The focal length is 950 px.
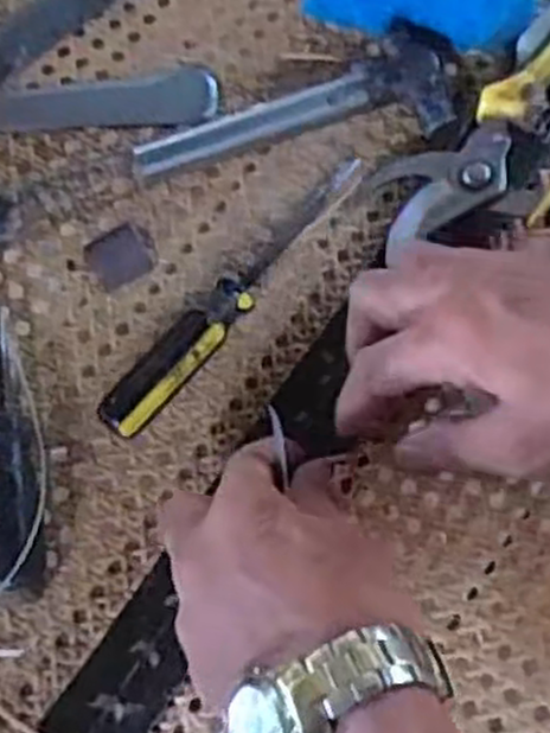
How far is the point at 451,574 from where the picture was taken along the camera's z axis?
0.377 metres

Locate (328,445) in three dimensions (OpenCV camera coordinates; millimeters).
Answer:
(25, 36, 430)

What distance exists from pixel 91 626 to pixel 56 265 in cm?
17.1

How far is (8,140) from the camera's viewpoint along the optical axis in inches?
18.83

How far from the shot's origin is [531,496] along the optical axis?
37.8 centimetres

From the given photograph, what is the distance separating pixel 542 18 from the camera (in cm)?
45.7

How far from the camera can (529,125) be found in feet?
1.456

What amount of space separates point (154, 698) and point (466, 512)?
6.14 inches

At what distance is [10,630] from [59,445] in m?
0.084

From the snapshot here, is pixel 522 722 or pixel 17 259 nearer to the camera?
pixel 522 722

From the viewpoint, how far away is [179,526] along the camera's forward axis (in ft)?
1.194

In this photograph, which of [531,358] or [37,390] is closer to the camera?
[531,358]

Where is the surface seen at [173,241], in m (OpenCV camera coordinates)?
(-0.048, -0.059, 0.461)

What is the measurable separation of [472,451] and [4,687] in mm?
224

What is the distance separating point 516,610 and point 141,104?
11.85 inches

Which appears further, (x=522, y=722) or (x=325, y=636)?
(x=522, y=722)

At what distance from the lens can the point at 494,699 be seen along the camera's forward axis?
13.55 inches

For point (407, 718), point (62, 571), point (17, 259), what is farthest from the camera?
point (17, 259)

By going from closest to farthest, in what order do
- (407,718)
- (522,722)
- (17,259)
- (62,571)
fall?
(407,718), (522,722), (62,571), (17,259)

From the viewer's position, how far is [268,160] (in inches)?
18.48

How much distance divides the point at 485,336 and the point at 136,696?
214mm

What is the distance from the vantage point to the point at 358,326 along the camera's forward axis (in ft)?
1.329

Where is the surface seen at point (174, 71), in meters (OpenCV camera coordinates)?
(-0.049, -0.146, 0.486)
